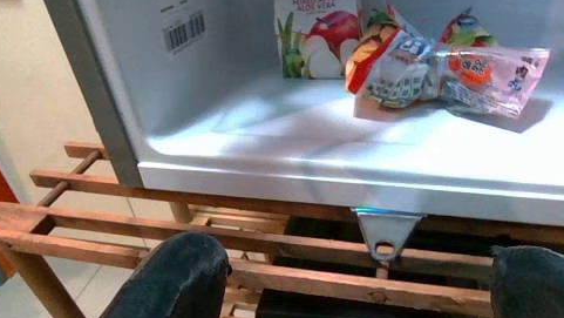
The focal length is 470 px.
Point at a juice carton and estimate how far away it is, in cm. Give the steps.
Pixel: (314, 4)
Endpoints: (274, 11), (359, 5)
Size in the image = √((359 − 274)² + (11 − 5)²) = 85 px
Real size ≈ 7.0 cm
Depth = focal length × real size / size in the image = 470 × 7.0 / 85 = 38.7 cm
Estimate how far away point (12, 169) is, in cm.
109.3
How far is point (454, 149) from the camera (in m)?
0.324
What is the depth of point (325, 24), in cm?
39.1
